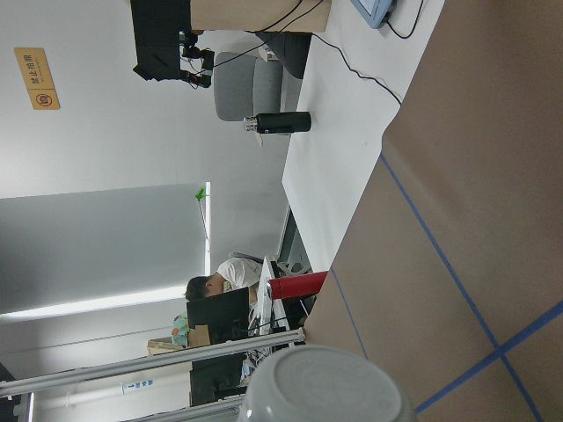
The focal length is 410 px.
Operator: Could you check which is nearer to the camera, the point at (26, 29) or the point at (326, 150)?
Robot: point at (326, 150)
Operator: Depth to the point at (304, 158), please. [m] Number only.
Robot: 1.50
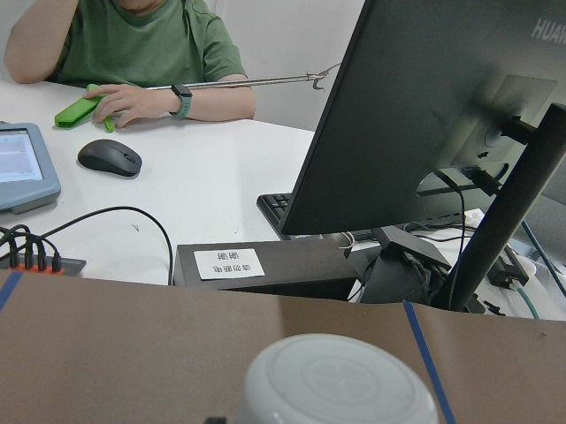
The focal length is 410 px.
Operator: Could you check which is nearer to the camera, the point at (488, 211) or the point at (402, 318)?
Robot: point at (402, 318)
Operator: Depth to the point at (173, 120), please. [m] Number only.
Robot: 0.93
